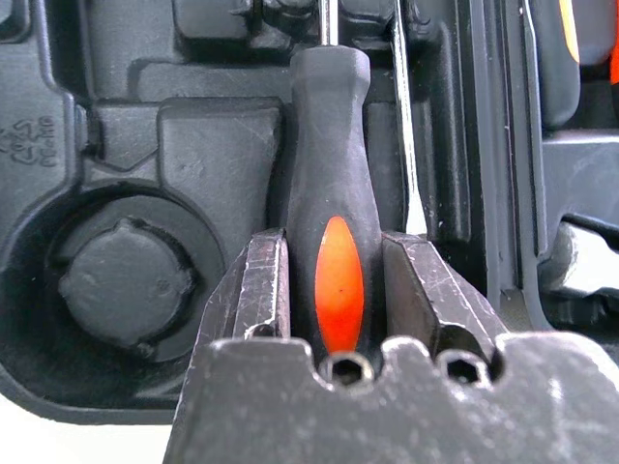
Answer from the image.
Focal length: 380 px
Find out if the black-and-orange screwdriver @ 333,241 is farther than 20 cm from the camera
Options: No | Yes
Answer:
No
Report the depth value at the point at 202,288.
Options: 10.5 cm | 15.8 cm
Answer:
10.5 cm
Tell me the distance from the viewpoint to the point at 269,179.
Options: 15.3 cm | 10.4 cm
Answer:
10.4 cm
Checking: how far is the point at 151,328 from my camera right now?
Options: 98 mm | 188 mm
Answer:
98 mm
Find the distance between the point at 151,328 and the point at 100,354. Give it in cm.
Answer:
1.7 cm
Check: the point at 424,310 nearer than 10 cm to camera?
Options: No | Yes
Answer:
Yes
